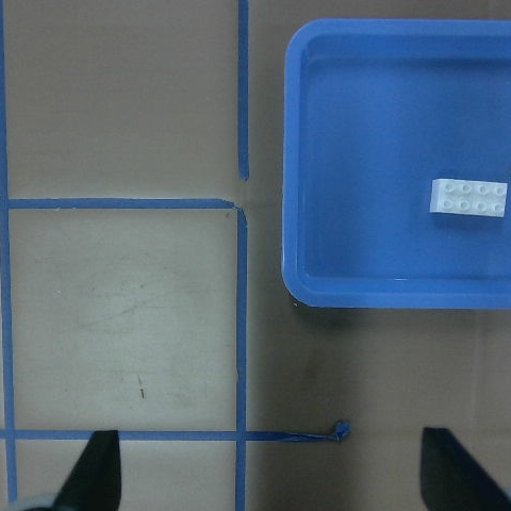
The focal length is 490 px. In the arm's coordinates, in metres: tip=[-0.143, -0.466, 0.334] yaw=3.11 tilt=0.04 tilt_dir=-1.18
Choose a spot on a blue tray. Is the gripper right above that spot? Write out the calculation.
Blue tray: pixel (398, 105)
Where the gripper would land: (252, 289)
Offset right in the picture: about 0.143 m
Offset up in the picture: about 0.181 m
Picture right, in the arm's axes = (cos(yaw), sin(yaw)) = (cos(3.11), sin(3.11)) = (-1.000, 0.032)
Picture up, in the arm's axes = (-sin(yaw), cos(yaw)) = (-0.032, -1.000)
Move = offset right * picture right + offset up * picture up = 0.143 * (-1.000, 0.032) + 0.181 * (-0.032, -1.000) = (-0.149, -0.176) m
Goal = tip + move = (-0.143, -0.466) + (-0.149, -0.176) = (-0.292, -0.642) m
Distance to move = sqrt((-0.149)^2 + (-0.176)^2) = 0.231 m
Lined up (within 0.02 m)? 0.231 >= 0.02, so no
